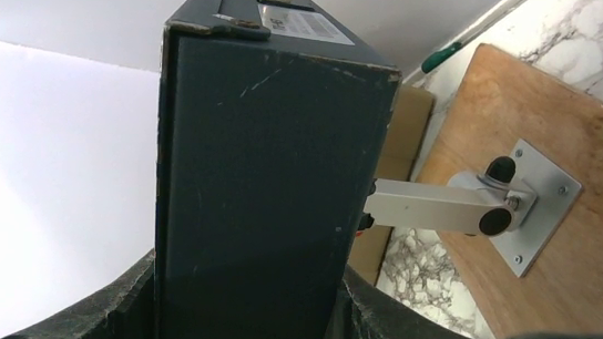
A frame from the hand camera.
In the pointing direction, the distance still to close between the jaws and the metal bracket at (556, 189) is 0.16 metres.
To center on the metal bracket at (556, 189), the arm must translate right.
